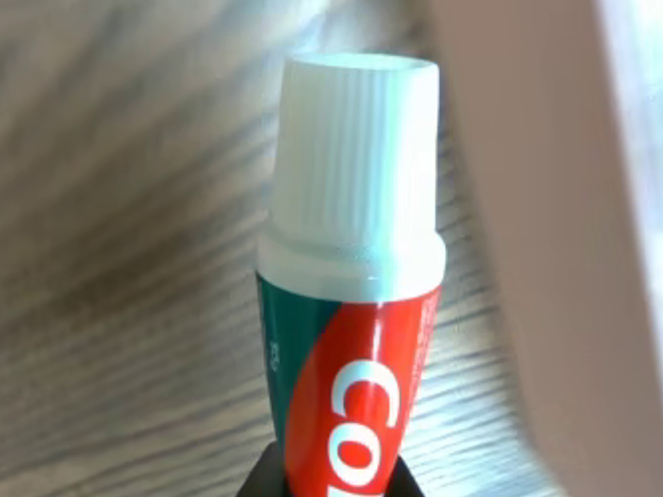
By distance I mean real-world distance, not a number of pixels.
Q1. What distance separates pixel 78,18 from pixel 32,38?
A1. About 1.4 centimetres

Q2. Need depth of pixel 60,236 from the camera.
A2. About 19.4 centimetres

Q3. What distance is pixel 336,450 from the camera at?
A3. About 6.5 centimetres

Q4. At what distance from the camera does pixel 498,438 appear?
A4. About 23.3 centimetres

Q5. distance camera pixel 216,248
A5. About 20.2 centimetres

